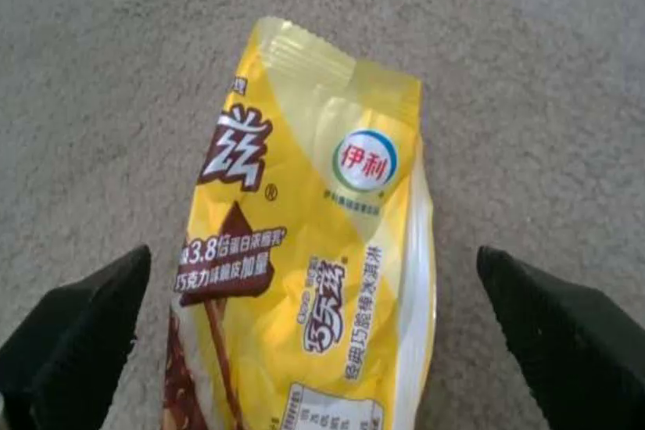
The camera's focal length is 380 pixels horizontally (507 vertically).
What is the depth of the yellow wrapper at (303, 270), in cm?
12.1
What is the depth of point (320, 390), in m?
0.120
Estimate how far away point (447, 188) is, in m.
0.149
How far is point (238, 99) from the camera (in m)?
0.121
